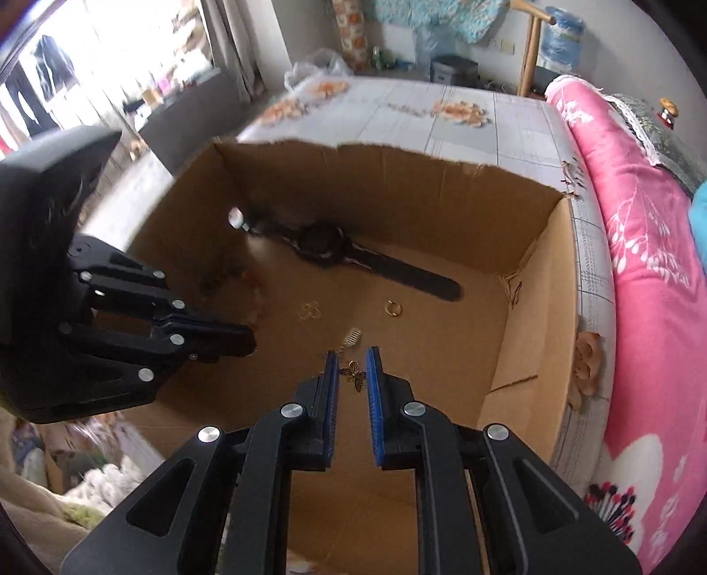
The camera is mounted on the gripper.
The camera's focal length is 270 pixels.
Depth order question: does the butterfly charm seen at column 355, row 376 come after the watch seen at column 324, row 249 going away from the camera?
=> No.
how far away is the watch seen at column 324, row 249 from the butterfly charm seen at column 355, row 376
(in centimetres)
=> 11.8 cm.
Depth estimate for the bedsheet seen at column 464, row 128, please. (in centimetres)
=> 33.7 cm.
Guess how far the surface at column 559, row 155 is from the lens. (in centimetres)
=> 27.4 cm.
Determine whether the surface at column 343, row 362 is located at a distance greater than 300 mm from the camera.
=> No.
